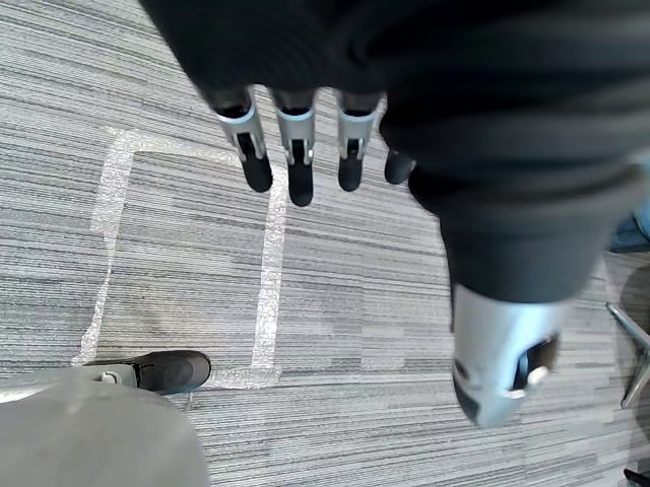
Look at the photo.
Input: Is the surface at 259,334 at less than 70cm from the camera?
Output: Yep.
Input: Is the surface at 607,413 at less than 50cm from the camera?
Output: Nope.
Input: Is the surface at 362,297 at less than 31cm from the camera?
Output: Nope.
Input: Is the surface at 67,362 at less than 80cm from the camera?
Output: Yep.
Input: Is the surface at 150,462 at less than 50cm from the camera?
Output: Yep.
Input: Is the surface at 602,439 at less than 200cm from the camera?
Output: Yep.
